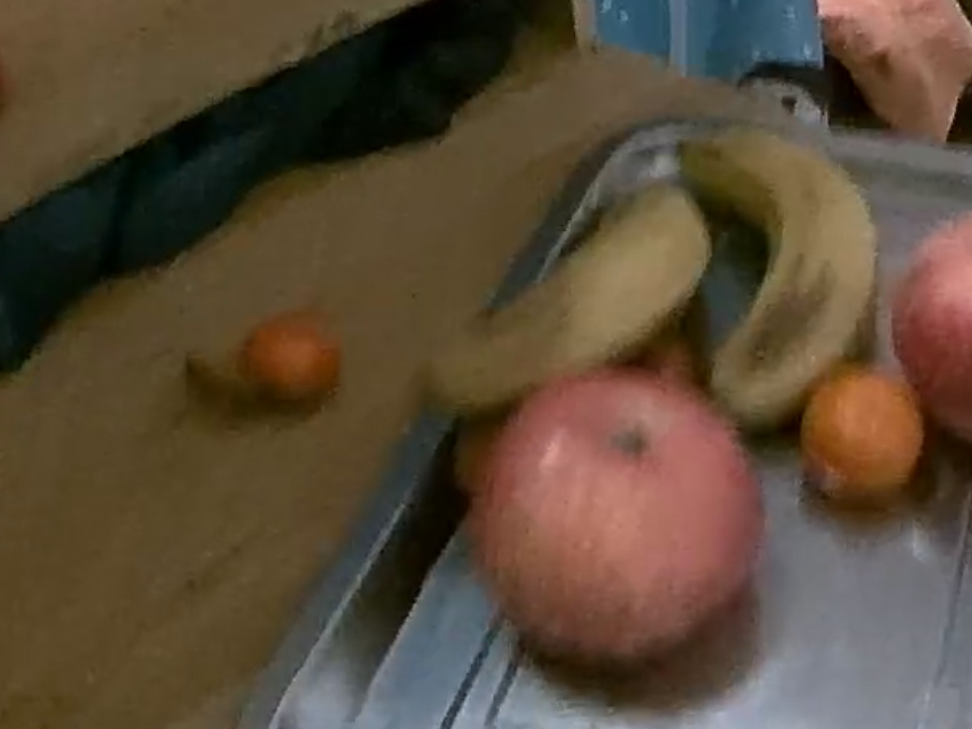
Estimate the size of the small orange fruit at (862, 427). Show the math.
Actual size ≈ 3.5 cm
Endpoints: (850, 505), (872, 372)
Apparent size = √((872 − 850)² + (505 − 372)²) = 135 px
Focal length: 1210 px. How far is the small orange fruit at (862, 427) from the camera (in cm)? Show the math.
Depth = focal length × actual size / apparent size = 1210 × 3.5 / 135 = 31.4 cm
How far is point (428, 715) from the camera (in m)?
0.292
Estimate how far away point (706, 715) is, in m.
0.277
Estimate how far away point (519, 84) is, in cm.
49.1
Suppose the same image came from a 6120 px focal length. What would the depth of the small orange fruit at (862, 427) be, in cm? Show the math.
Depth = focal length × actual size / apparent size = 6120 × 3.5 / 135 = 158.7 cm
